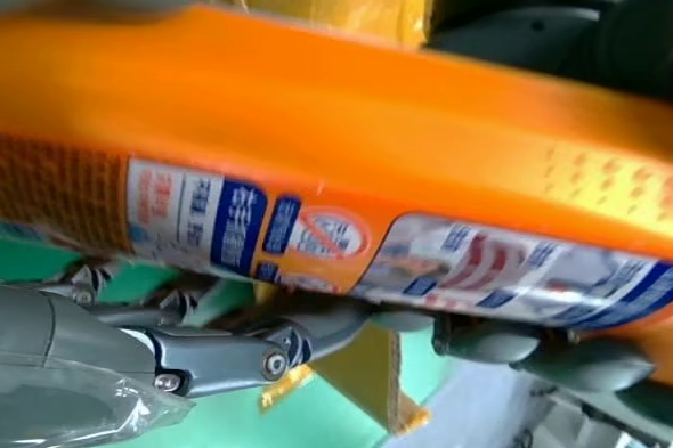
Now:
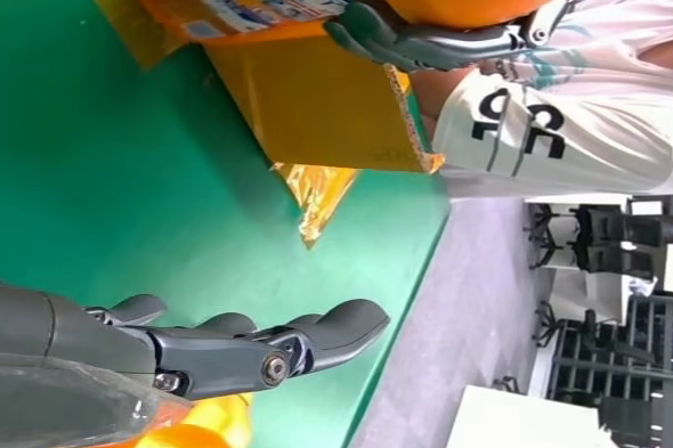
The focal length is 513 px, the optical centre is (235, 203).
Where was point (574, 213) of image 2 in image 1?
hidden
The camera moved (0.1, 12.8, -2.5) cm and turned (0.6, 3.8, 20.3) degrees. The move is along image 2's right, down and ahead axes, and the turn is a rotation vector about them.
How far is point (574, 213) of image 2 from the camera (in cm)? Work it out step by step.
Match in image 1: hidden, so can't triangulate
Depth by eye ≈ 304.0 cm
